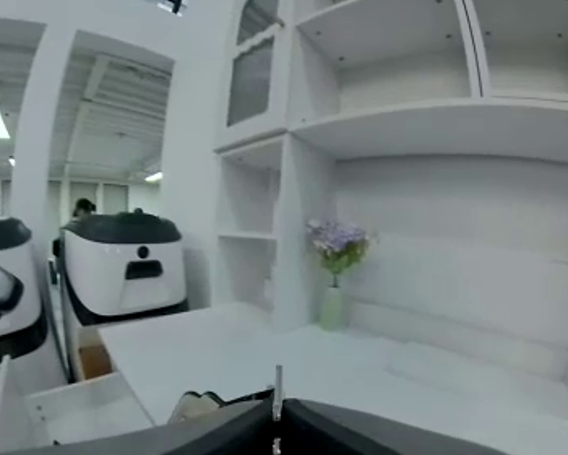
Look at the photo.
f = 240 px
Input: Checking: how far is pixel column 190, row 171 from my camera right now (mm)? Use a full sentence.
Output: The z-distance from the camera to pixel column 190, row 171 is 1479 millimeters.
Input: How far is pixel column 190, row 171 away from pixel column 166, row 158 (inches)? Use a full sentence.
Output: A string stretched from pixel column 190, row 171 to pixel column 166, row 158 would measure 18.3 inches.
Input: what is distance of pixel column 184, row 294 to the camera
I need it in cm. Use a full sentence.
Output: From the viewpoint of this photo, pixel column 184, row 294 is 114.2 centimeters away.
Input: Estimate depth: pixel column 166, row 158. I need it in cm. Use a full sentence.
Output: Pixel column 166, row 158 appears at a camera distance of 177.0 centimeters.
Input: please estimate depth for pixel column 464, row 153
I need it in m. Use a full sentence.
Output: The distance from the camera to pixel column 464, row 153 is 0.550 meters.
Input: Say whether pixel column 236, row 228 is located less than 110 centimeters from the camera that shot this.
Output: Yes.
